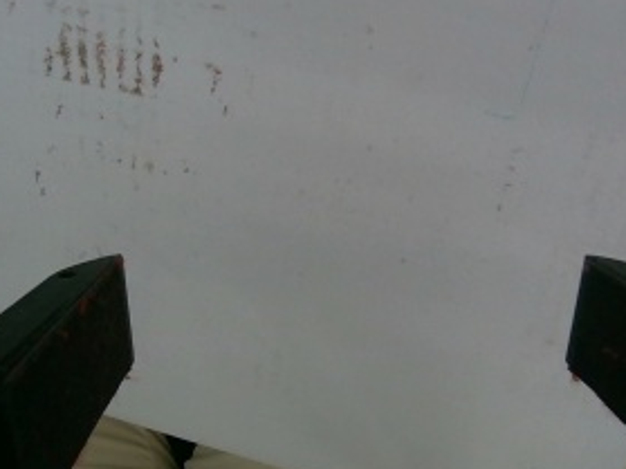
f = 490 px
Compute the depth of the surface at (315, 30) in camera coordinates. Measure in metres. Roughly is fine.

Approx. 0.26 m

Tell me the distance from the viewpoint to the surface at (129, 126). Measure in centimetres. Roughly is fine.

Approx. 29 cm

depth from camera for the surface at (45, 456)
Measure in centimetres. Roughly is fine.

Approx. 6 cm

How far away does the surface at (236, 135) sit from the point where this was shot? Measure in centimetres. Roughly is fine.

Approx. 28 cm

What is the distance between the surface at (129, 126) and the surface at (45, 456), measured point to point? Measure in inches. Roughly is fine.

Approx. 10 in

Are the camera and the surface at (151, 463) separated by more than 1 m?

No

